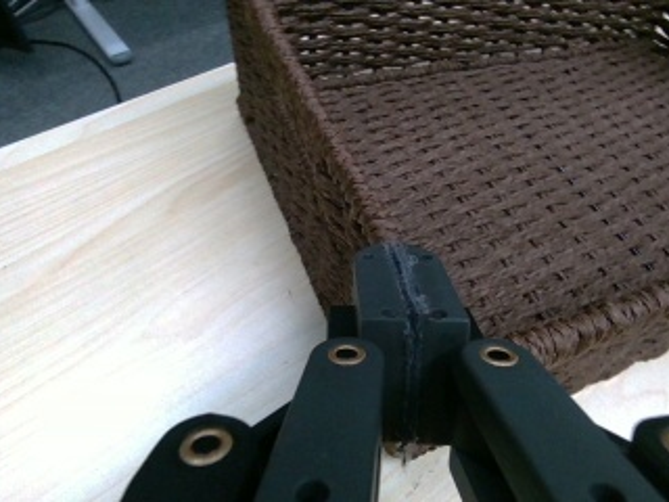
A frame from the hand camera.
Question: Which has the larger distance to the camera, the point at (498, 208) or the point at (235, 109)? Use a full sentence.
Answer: Comparing how far the point at (498, 208) and the point at (235, 109) are from the camera, the farther is the point at (235, 109).

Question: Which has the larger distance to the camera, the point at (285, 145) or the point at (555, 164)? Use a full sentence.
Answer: Comparing how far the point at (285, 145) and the point at (555, 164) are from the camera, the farther is the point at (555, 164).

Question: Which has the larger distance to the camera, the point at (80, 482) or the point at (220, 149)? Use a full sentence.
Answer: Comparing how far the point at (80, 482) and the point at (220, 149) are from the camera, the farther is the point at (220, 149).

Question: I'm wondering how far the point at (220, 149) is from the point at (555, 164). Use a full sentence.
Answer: The 3D distance between the point at (555, 164) and the point at (220, 149) comes to 225mm.

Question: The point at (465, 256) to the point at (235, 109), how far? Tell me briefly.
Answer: Straight-line distance, the point at (465, 256) to the point at (235, 109): 202mm.

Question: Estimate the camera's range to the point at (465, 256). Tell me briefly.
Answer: From the lens, the point at (465, 256) is about 251mm away.

